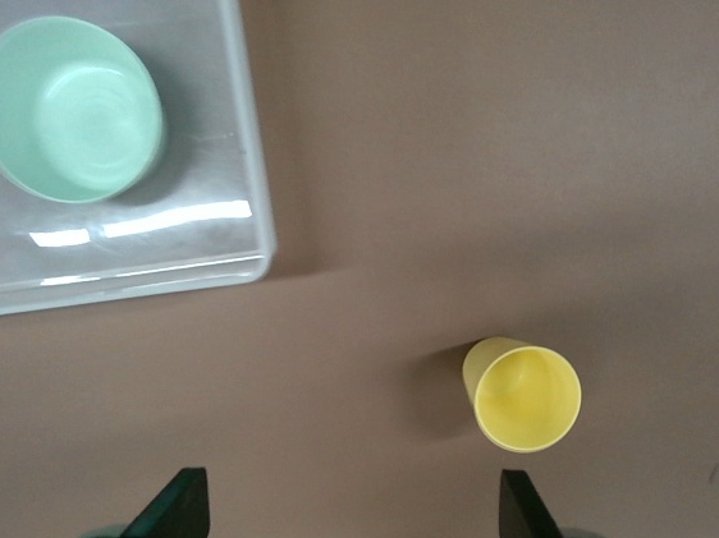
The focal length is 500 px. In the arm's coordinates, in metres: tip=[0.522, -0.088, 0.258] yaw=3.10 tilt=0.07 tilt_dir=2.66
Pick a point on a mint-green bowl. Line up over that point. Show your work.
Mint-green bowl: at (68, 110)
Going straight down, the gripper lands at: (353, 351)
Error right in the image ≈ -0.210 m
Error up in the image ≈ 0.194 m
Image right, in the arm's axes = (cos(yaw), sin(yaw)) = (cos(3.10), sin(3.10)) = (-0.999, 0.042)
Image up, in the arm's axes = (-sin(yaw), cos(yaw)) = (-0.042, -0.999)
Move = error right × image right + error up × image up = -0.210 × (-0.999, 0.042) + 0.194 × (-0.042, -0.999) = (0.202, -0.203) m
New position = tip + move = (0.522, -0.088) + (0.202, -0.203) = (0.724, -0.291) m
Length of the move = √(0.202² + (-0.203)²) = 0.286 m
Lined up already (within 0.02 m)? 0.286 ≥ 0.02, so no
